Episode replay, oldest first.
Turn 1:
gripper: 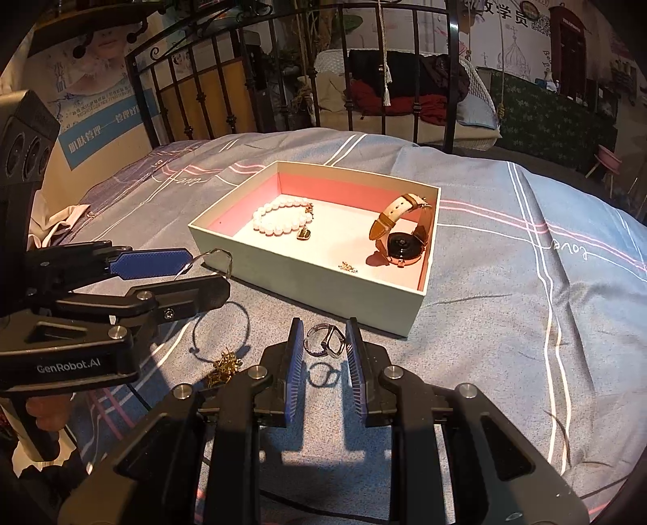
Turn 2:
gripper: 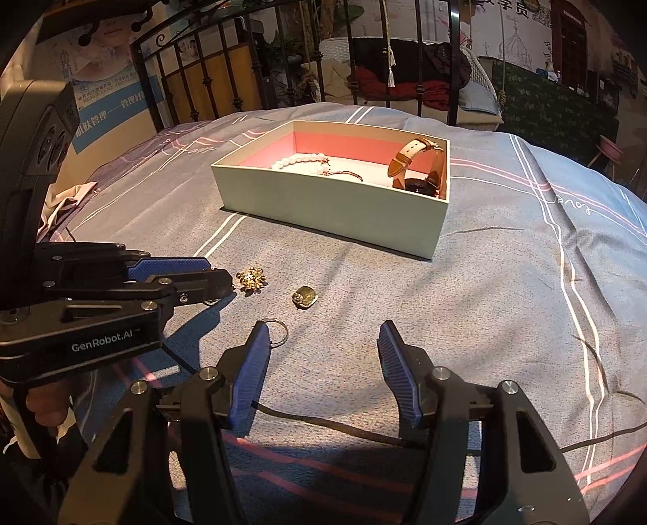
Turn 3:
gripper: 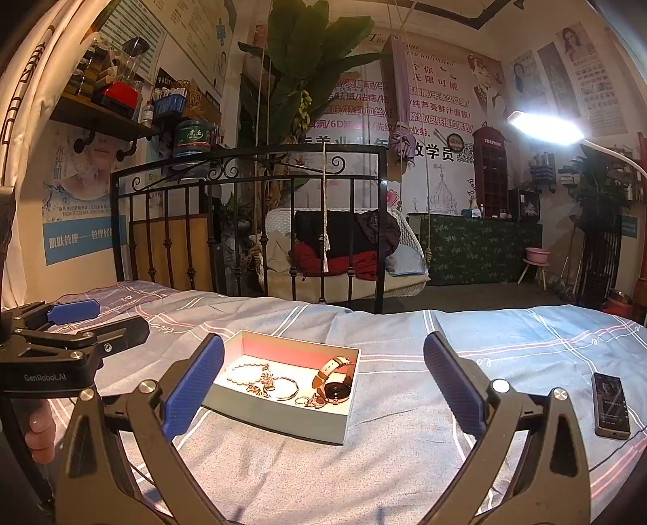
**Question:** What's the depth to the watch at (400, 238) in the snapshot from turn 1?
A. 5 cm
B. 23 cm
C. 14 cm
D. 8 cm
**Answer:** B

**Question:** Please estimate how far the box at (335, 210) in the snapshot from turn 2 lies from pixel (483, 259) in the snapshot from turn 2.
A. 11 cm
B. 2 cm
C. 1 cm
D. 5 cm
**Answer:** A

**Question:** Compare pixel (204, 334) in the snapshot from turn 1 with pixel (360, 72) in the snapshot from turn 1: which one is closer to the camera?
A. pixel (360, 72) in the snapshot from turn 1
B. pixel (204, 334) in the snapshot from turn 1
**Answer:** B

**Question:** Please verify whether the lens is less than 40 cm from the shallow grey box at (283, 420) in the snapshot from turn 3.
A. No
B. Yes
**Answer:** B

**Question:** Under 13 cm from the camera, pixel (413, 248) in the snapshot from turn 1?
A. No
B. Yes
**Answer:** A

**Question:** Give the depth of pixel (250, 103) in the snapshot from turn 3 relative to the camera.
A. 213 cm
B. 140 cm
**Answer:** A

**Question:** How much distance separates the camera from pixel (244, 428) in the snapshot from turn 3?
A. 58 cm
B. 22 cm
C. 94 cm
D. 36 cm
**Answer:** B

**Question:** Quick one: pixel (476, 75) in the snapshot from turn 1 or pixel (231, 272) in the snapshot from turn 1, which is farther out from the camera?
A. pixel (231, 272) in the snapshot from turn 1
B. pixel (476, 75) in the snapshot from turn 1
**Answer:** B

